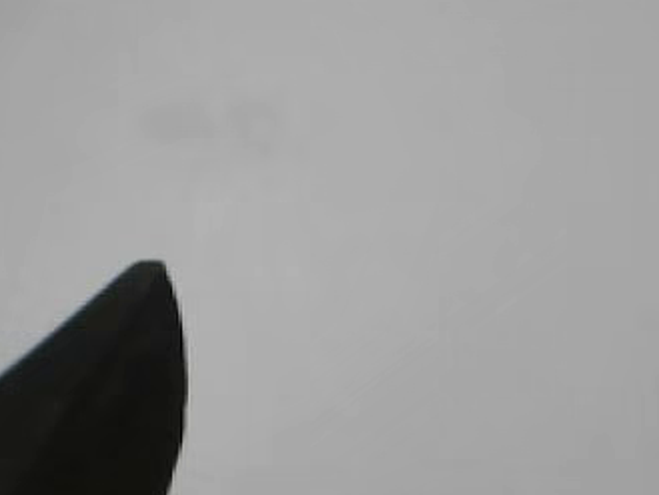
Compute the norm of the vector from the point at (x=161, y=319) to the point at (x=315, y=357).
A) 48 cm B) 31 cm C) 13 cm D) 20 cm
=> D
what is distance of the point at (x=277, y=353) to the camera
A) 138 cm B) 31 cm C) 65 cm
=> B
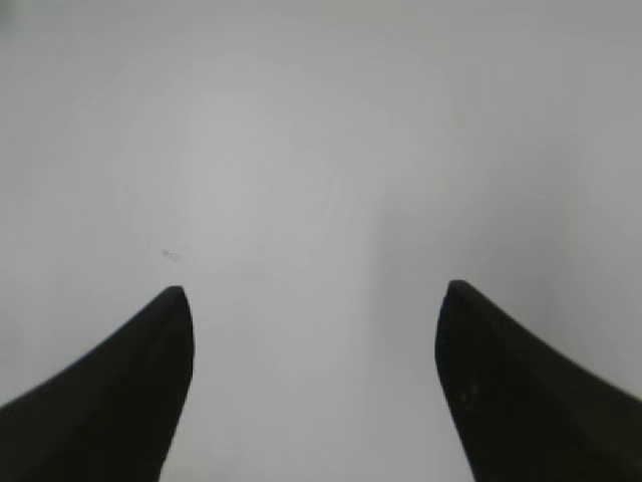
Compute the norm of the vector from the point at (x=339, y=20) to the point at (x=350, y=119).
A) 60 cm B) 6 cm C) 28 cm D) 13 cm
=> B
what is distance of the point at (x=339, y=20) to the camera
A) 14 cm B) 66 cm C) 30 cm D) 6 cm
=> C
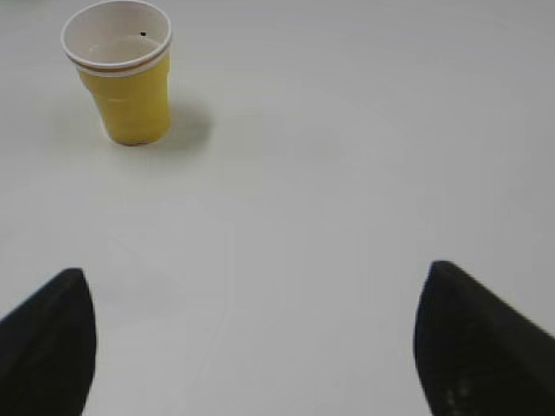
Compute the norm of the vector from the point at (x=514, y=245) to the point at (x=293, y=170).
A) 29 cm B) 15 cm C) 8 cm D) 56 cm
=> B
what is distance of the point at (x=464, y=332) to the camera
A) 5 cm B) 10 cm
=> B
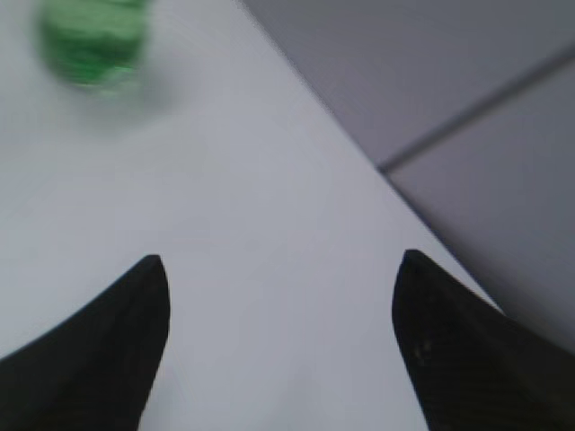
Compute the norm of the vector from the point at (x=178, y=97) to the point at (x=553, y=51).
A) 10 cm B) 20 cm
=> B
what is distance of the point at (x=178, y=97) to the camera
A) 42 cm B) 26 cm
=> B
